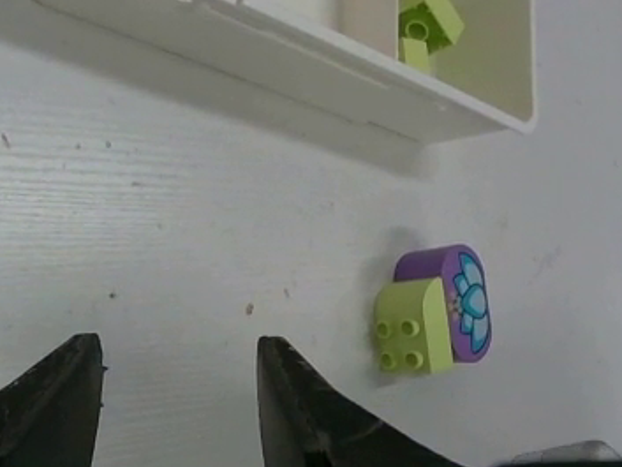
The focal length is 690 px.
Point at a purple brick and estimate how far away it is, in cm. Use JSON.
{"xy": [455, 263], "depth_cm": 36.2}
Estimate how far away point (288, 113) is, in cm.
34.7
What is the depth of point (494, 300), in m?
0.433
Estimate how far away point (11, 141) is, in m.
0.262
